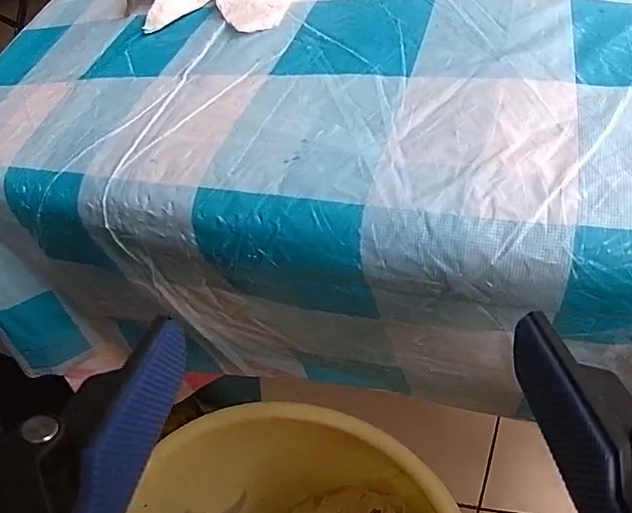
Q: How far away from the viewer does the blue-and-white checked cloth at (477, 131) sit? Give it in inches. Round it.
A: 5 inches
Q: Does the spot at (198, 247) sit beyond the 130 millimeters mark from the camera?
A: yes
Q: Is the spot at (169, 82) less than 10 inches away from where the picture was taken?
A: yes
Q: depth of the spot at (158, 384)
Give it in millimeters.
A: 100 millimeters
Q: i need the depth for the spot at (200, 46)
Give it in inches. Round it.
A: 8 inches
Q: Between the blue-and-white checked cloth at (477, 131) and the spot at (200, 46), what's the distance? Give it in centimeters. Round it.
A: 13 centimeters
